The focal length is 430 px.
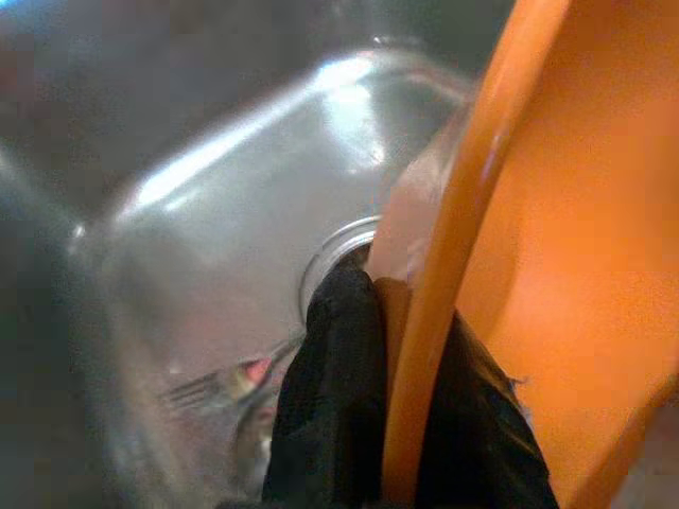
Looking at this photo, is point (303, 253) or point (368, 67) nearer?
point (303, 253)

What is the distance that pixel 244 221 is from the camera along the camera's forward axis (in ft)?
0.980

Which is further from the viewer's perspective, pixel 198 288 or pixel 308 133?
pixel 308 133

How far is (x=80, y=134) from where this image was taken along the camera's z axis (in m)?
0.262

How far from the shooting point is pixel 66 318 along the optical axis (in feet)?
0.786

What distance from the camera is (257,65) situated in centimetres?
30.4

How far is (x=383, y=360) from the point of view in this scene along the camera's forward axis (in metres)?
0.065

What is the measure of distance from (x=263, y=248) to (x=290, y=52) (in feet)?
0.478

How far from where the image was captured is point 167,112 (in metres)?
0.291

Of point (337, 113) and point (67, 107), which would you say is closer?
point (67, 107)

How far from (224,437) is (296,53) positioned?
0.854 ft

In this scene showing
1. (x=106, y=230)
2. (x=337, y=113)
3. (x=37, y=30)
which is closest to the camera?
(x=37, y=30)

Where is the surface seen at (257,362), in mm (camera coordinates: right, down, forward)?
(-49, 61, 245)

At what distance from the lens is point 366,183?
0.985 ft

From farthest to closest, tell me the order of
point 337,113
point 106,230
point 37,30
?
point 337,113 → point 106,230 → point 37,30

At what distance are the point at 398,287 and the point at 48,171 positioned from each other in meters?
0.263

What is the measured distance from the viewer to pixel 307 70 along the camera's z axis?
324 millimetres

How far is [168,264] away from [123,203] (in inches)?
2.11

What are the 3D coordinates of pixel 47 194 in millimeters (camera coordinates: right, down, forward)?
(-176, -36, 254)

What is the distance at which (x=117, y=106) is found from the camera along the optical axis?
0.889 feet

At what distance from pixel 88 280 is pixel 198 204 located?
8.7cm

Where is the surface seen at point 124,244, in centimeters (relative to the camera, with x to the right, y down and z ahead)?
(-14.7, -0.7, 28.9)

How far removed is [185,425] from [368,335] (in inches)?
7.94
